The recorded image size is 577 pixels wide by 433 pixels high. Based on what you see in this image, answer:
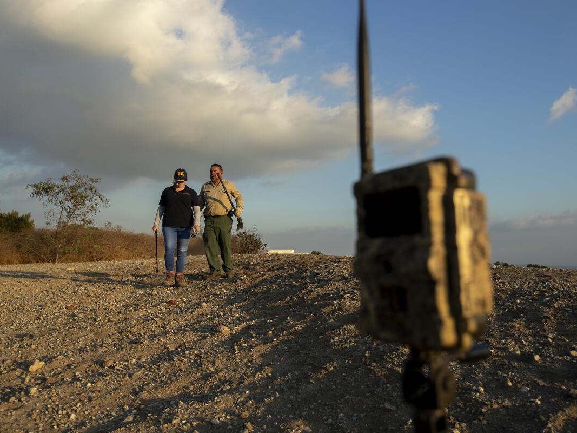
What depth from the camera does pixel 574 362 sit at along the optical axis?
383cm

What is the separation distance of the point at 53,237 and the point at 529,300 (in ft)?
49.1

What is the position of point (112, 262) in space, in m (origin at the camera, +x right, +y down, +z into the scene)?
(-5.37, 1.40, 13.92)

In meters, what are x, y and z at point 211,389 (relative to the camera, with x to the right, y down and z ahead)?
(-0.73, 1.64, 4.30)

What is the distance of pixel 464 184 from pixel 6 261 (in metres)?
16.5

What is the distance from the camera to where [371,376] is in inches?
163

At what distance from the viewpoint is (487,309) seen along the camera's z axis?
59.2 inches

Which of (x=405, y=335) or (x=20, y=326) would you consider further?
(x=20, y=326)

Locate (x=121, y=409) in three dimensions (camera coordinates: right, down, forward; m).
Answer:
(-1.47, 1.71, 4.03)

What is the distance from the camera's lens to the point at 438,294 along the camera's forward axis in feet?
4.41

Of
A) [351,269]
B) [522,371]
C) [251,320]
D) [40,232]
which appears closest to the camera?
[522,371]

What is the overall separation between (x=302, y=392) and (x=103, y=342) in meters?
2.88

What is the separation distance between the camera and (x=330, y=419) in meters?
3.66

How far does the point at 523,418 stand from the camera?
3.30 metres

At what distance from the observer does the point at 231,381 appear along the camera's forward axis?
14.5ft

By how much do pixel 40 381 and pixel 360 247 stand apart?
437cm

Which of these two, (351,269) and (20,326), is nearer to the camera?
(20,326)

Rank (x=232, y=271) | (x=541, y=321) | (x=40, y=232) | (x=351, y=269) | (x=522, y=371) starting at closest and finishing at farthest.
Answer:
1. (x=522, y=371)
2. (x=541, y=321)
3. (x=351, y=269)
4. (x=232, y=271)
5. (x=40, y=232)

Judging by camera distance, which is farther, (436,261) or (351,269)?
(351,269)

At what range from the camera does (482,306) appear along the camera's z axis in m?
1.45

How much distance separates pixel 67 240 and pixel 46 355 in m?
11.5

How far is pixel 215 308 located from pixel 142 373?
2.25 m

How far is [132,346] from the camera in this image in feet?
17.9
